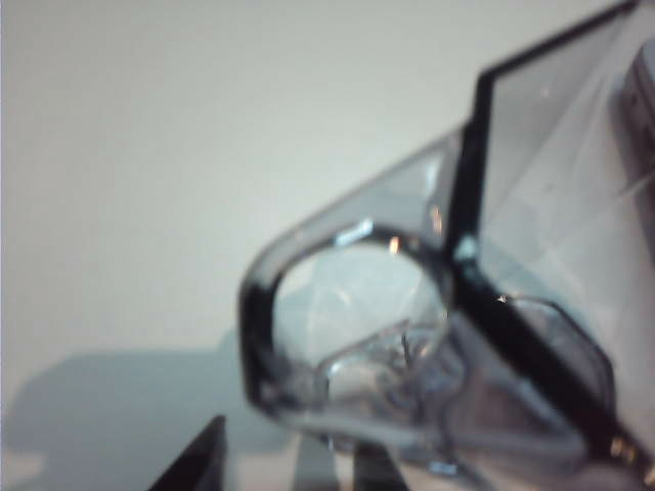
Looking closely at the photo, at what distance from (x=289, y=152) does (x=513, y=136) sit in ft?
0.296

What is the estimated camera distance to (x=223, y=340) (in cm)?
15.1

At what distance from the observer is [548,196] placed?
174 mm

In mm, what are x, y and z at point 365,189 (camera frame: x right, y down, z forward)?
(11, -22, 177)

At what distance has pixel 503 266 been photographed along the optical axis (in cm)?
16.1

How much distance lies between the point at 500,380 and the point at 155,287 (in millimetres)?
117

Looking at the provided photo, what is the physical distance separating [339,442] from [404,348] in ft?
0.114

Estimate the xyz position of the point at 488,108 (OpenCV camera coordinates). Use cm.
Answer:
(6.3, -5.7, 19.4)

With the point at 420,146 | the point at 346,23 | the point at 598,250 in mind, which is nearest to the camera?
the point at 598,250

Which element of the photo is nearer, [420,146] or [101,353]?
[101,353]

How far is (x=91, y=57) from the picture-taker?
0.213 meters

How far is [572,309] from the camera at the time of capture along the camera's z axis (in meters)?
0.153

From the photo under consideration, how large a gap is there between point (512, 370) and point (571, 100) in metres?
0.120

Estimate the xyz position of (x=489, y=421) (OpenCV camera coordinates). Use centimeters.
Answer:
(4.6, 5.2, 13.9)

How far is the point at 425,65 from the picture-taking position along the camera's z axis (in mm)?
207

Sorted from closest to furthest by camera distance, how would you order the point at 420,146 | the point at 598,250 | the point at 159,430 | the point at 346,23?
the point at 159,430 < the point at 598,250 < the point at 420,146 < the point at 346,23

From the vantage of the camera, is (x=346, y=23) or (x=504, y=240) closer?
(x=504, y=240)

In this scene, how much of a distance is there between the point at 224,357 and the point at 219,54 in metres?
0.140

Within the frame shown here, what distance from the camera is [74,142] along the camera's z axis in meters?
0.190

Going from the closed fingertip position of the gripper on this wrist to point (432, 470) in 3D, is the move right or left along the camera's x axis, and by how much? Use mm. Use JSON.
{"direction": "right", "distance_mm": 37}

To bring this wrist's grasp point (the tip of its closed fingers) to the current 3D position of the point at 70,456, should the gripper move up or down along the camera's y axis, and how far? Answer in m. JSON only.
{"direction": "down", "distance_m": 0.023}

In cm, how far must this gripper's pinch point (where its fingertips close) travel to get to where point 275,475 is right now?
4.7

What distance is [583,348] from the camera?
0.147 m

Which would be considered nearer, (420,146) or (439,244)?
(439,244)

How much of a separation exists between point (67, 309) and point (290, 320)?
0.075 meters

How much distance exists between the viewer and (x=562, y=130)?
188mm

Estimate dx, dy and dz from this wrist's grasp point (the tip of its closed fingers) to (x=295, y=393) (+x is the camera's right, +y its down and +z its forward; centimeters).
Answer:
(-0.3, 0.7, 4.8)
